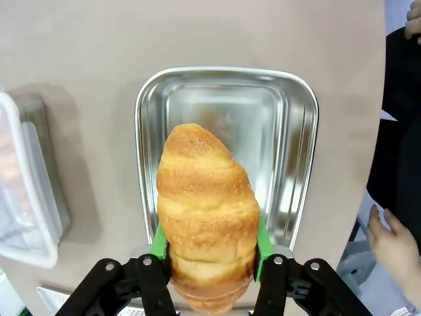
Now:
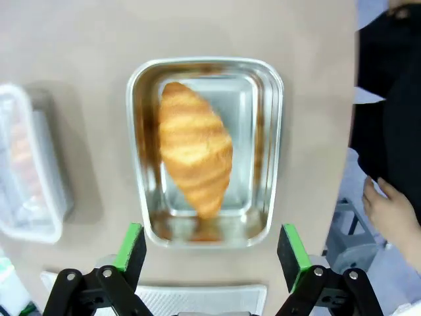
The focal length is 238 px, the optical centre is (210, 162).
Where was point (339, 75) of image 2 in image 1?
[367, 89]
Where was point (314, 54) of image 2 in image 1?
[344, 65]
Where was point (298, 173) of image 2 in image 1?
[318, 194]
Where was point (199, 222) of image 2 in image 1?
hidden
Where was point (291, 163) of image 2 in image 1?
[312, 184]
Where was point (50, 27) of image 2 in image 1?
[44, 23]
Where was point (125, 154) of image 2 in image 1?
[129, 171]
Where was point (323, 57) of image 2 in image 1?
[353, 69]
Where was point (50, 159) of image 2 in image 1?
[42, 178]
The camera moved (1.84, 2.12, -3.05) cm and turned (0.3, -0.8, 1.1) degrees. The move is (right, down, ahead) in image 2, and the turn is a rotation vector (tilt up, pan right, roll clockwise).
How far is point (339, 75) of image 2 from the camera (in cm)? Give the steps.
Same point in image 1: (367, 89)
Lens distortion: too large to triangulate
Estimated depth ≈ 22.9 cm
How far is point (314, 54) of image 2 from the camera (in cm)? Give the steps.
Same point in image 1: (344, 65)
Lens distortion: too large to triangulate
Estimated depth ≈ 22.2 cm
